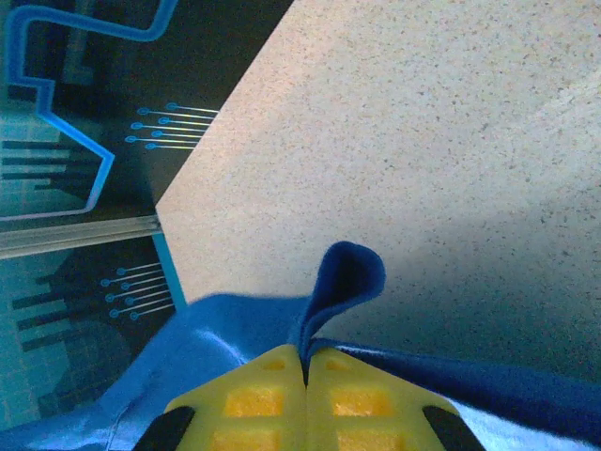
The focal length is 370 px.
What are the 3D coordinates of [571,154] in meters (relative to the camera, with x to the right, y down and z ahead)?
(0.214, -0.059, 0.289)

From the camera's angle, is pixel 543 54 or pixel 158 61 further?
pixel 158 61

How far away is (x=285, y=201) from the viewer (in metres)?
0.542

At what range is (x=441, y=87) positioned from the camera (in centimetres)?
35.5

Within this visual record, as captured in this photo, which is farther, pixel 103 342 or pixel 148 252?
pixel 148 252

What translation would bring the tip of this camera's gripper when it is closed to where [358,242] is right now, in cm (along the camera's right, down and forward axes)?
(6.8, -1.8, 36.2)

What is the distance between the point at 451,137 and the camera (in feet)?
1.166

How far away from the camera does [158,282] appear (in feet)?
2.962

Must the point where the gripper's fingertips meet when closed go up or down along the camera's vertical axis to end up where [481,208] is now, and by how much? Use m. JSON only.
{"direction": "up", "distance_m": 0.055}

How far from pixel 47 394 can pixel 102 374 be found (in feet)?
0.316

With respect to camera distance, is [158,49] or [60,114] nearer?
[158,49]

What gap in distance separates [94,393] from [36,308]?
207mm

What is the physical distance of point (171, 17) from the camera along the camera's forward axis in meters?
0.433

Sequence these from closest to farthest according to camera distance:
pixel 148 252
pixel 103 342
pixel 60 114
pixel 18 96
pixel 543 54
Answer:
pixel 543 54 → pixel 18 96 → pixel 60 114 → pixel 103 342 → pixel 148 252

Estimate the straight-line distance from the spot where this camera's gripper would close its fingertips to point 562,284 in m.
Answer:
0.304

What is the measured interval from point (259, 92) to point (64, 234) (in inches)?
22.25

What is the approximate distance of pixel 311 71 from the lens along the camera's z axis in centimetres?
47.1

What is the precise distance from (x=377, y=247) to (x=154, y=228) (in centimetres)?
68.2

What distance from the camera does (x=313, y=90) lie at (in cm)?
47.3

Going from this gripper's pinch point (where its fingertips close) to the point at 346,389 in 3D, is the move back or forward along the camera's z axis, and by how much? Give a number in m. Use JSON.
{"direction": "back", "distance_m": 0.022}

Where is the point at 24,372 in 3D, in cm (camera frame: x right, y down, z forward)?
(-51.9, 26.8, 68.1)

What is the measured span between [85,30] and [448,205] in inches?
17.28

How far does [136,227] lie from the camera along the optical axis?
0.904 meters

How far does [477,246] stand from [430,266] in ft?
0.180

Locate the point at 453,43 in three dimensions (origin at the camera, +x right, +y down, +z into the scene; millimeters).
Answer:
(142, -174, 341)

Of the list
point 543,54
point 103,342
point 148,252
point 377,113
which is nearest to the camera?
point 543,54

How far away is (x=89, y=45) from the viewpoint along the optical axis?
0.427 meters
